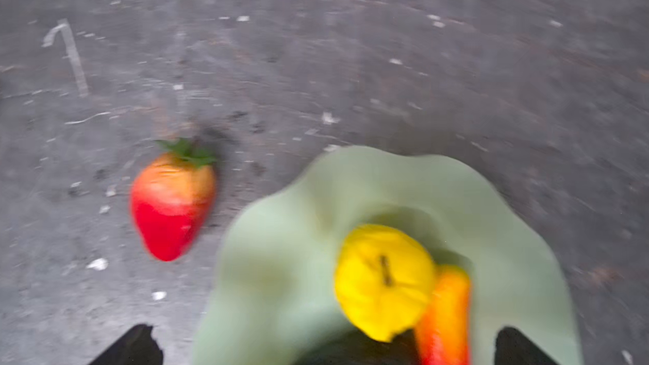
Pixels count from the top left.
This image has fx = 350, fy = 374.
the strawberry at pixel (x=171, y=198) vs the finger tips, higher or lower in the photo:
higher
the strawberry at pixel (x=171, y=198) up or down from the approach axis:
down
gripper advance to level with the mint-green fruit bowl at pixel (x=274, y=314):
10.0 cm
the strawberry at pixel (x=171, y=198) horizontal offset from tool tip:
11.1 cm left
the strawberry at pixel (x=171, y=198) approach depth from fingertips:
12.5 cm
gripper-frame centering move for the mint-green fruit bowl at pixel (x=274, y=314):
4.5 cm left / 11.5 cm down
